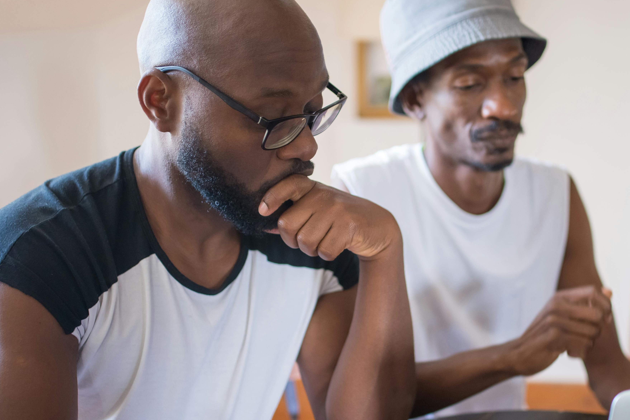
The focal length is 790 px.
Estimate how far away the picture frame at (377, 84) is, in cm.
300.6
